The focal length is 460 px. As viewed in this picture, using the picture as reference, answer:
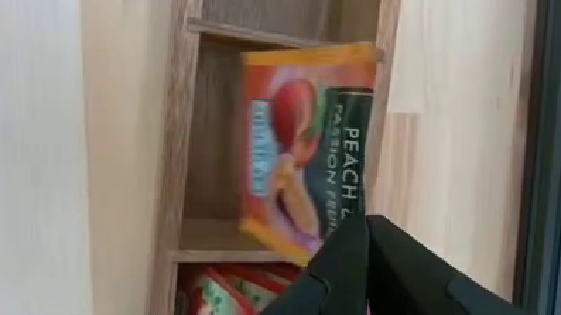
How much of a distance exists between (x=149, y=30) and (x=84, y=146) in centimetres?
5.4

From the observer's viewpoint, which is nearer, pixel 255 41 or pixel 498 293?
pixel 255 41

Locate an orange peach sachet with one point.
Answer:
(307,156)

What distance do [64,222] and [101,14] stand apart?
0.09m

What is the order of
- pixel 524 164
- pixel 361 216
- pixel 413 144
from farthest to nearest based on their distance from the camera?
pixel 524 164 > pixel 413 144 > pixel 361 216

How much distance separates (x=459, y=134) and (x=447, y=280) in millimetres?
187

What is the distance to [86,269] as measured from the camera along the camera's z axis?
199 mm

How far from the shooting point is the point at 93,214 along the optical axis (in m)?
0.20

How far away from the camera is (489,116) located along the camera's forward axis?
0.798ft

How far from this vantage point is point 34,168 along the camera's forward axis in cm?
18.8

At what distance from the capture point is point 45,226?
192 millimetres

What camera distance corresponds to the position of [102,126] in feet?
0.63

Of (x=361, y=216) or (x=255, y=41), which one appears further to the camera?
(x=255, y=41)

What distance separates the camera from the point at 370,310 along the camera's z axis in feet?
0.30

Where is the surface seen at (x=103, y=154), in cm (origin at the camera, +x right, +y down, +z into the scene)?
(-7.1, -0.1, 19.4)

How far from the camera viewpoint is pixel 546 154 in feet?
0.80

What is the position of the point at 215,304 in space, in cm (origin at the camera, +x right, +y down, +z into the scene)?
(-2.2, 5.1, 16.3)

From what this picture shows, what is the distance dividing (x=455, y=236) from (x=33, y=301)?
205 millimetres
